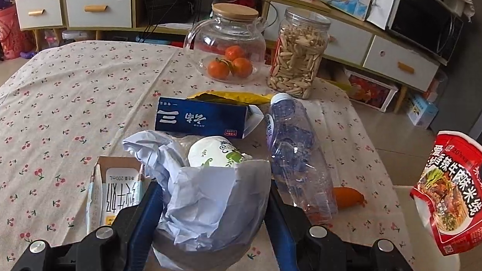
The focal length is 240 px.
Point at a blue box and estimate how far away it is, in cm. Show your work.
Position in the image: (176, 116)
Edges: (156, 113), (245, 122)
Size in the image = sqrt((245 - 156)**2 + (122 - 113)**2) = 89 px
Actual size ~ 10.4 cm
Depth = focal length * actual size / size in the image = 240 * 10.4 / 89 = 28.0 cm
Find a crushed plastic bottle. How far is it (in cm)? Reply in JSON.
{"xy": [300, 172], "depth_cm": 22.1}
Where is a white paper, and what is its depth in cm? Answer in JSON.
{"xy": [215, 208], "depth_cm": 8.1}
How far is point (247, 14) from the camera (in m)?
0.374
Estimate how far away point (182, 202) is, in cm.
8.5
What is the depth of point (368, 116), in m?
0.984
